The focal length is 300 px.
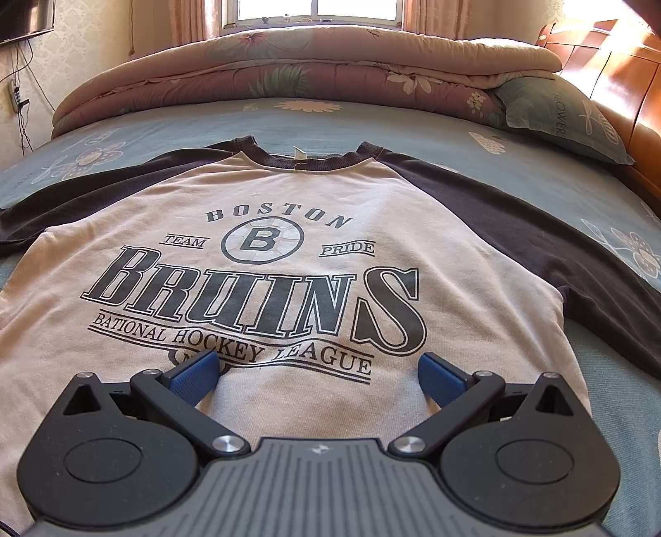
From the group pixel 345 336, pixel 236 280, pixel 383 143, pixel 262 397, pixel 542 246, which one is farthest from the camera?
pixel 383 143

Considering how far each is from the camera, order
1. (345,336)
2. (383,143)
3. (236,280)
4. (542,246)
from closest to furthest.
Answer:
(345,336) < (236,280) < (542,246) < (383,143)

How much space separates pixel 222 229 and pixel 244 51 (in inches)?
29.57

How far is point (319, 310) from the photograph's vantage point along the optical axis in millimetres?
167

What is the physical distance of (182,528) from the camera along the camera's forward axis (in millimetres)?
33

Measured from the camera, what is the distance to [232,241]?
0.225m

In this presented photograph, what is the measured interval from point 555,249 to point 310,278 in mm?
228

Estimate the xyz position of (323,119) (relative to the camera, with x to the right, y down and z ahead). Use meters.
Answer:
(0.008, -0.306, 0.517)

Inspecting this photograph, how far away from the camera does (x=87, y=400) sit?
0.223 ft

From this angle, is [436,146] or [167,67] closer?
[436,146]

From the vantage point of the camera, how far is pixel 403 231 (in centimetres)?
22.7

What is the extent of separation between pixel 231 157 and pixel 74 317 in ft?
0.867

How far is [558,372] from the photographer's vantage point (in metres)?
0.130

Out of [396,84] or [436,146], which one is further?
[396,84]

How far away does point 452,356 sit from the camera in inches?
5.84

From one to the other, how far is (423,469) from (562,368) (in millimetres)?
142

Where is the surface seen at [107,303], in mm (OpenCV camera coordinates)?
(-141, 13, 170)

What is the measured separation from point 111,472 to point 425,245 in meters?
0.223

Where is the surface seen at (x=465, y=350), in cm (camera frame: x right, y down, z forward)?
(7.9, 3.6, 15.0)

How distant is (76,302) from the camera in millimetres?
168

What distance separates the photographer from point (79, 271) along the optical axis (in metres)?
0.190

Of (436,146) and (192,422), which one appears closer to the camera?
(192,422)

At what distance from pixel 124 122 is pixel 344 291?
0.841 meters
